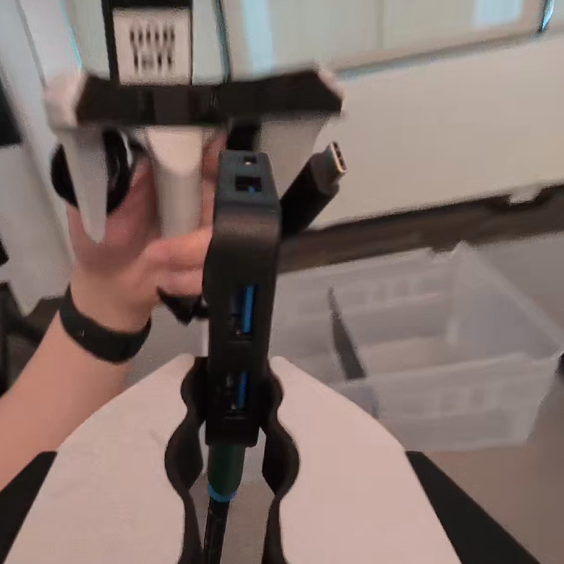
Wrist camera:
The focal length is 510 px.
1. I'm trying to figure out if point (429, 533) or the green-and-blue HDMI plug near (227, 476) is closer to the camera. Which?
Looks like point (429, 533).
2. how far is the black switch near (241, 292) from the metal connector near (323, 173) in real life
3.2 cm or so.
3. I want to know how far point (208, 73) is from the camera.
Around 281.4 cm.
